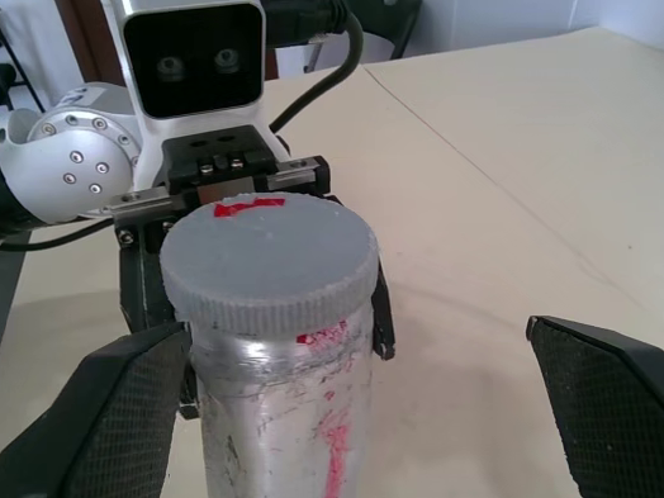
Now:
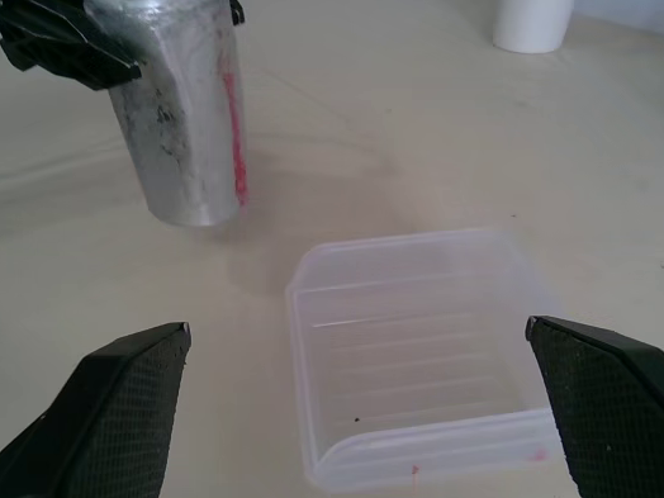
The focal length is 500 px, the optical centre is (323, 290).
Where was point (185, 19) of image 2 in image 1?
moved
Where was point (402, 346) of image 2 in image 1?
out of view
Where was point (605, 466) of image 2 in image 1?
on the gripper
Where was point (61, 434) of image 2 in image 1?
on the gripper
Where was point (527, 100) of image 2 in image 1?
out of view
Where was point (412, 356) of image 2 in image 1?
out of view
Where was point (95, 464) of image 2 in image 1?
on the gripper
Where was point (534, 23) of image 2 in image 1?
out of view
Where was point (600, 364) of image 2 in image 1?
on the gripper
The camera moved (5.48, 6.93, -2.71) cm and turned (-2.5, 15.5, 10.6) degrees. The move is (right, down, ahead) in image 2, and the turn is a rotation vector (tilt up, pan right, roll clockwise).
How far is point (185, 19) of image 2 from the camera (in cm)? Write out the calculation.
Same point in image 1: it moved, so can't triangulate
Depth: about 18.5 cm
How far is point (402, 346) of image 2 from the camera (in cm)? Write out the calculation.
Same point in image 1: out of view, so can't triangulate
Depth: about 23.5 cm
